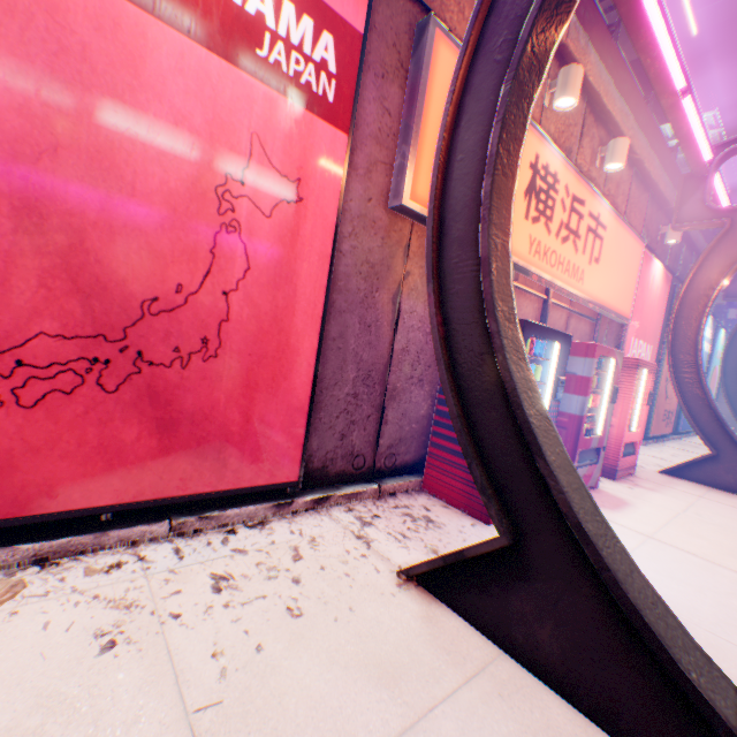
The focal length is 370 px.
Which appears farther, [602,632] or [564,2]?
[564,2]

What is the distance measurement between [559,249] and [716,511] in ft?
14.2

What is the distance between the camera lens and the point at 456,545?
10.3ft

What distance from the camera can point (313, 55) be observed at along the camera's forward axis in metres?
2.77

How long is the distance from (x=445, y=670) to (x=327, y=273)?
275 centimetres

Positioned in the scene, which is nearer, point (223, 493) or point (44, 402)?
point (44, 402)

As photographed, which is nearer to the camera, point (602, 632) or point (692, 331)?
point (602, 632)

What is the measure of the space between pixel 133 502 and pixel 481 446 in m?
2.29

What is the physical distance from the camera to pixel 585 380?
15.5 feet

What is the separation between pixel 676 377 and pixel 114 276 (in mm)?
8963

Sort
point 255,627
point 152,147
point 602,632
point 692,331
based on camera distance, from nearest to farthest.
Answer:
1. point 602,632
2. point 255,627
3. point 152,147
4. point 692,331

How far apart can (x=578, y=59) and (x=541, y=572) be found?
21.3 ft

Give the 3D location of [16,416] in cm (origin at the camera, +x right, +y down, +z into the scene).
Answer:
(-192, 26, 201)

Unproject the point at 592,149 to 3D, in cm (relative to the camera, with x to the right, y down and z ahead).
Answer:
(368, -360, 605)

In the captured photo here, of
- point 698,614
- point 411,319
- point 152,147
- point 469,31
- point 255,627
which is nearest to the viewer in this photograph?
point 255,627

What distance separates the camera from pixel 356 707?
1597mm

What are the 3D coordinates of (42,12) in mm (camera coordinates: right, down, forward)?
(-1644, -1795, 1855)

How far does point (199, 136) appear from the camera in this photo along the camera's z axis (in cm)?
237

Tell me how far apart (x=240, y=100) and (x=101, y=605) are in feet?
10.3

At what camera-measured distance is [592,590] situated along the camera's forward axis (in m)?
1.74

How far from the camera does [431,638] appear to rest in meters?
2.05

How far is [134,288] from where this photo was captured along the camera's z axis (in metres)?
2.27

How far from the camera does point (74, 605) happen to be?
1904 millimetres
